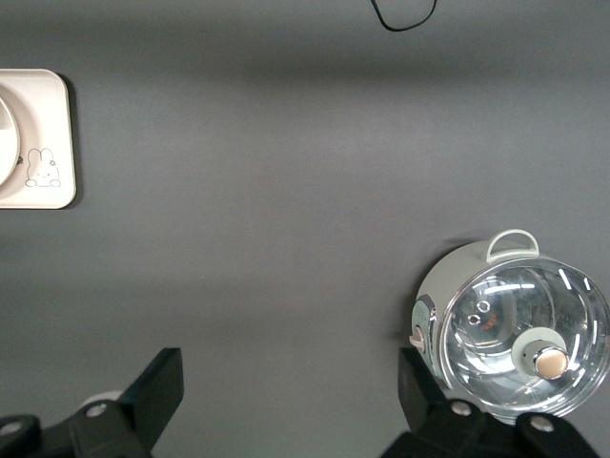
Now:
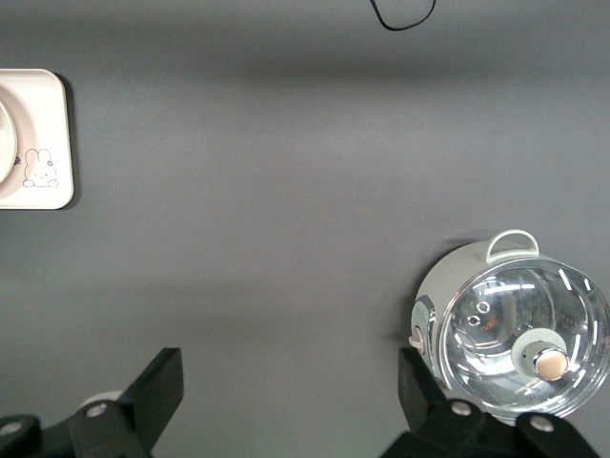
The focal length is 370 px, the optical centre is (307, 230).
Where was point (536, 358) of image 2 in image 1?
[536, 357]
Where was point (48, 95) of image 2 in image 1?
[50, 95]
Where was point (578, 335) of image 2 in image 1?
[577, 334]
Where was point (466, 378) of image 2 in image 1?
[466, 377]
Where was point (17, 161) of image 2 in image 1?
[20, 161]
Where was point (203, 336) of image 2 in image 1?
[204, 335]
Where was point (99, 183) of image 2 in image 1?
[101, 183]
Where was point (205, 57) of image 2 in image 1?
[207, 58]
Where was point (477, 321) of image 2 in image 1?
[477, 320]
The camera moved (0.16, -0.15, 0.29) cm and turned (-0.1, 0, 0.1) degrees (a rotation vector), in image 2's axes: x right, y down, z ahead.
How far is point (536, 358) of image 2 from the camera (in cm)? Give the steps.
Match in image 1: (536, 357)
Lens distortion: small
Without the rotation = (536, 357) rotated by (0.1, 0, -0.1) degrees = (536, 356)
Parallax in y = 356 - 358 = -2 px, too small to triangulate
Depth by eye ≈ 44.7 cm
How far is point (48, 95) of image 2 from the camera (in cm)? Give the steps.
Match in image 1: (50, 95)
Lens distortion: small
Without the rotation = (50, 95) rotated by (0.1, 0, -0.1) degrees = (50, 95)
Parallax in x = 50 - 48 = 2 px, too small to triangulate
Depth by eye ≈ 58.6 cm
